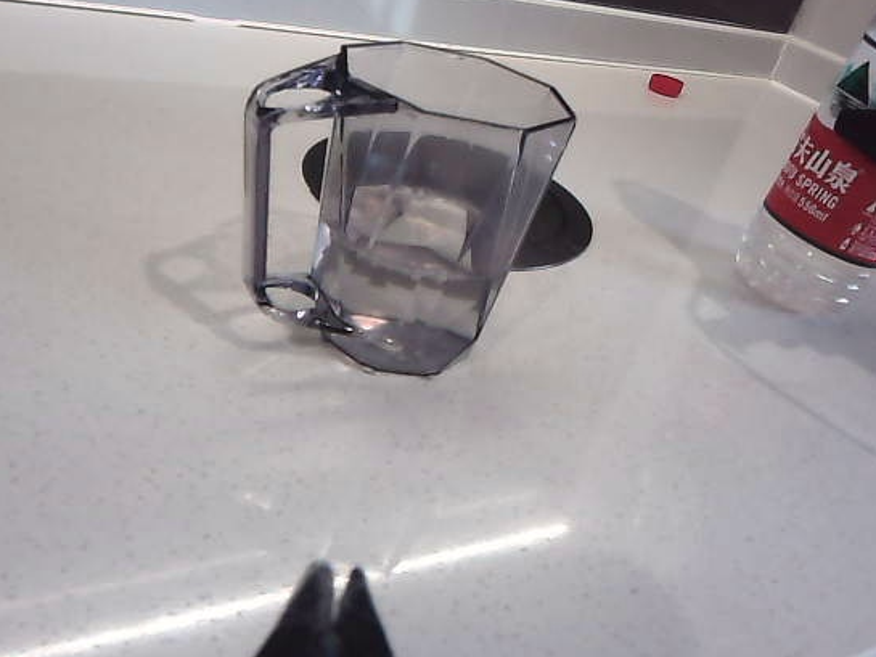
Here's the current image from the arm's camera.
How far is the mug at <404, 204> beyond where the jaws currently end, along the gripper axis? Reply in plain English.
In the pointing direction, the distance still to close between the jaws and the mug at <404, 204> is 0.157 meters.
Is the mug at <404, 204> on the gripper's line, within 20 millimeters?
Yes.
